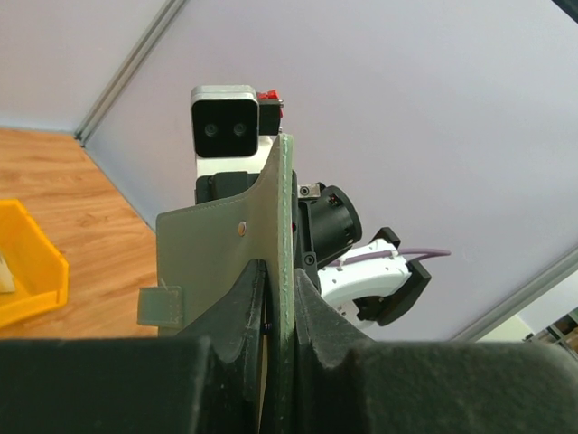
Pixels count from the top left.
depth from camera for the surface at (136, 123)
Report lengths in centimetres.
101.8 centimetres or so.
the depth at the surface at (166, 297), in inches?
7.4 inches from the camera.
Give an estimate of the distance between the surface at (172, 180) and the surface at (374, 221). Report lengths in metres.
Somewhere around 0.522 metres.
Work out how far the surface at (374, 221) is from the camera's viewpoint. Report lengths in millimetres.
Its depth is about 876 millimetres.
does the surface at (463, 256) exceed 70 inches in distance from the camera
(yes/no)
No.
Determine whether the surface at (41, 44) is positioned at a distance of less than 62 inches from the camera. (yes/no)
Yes.
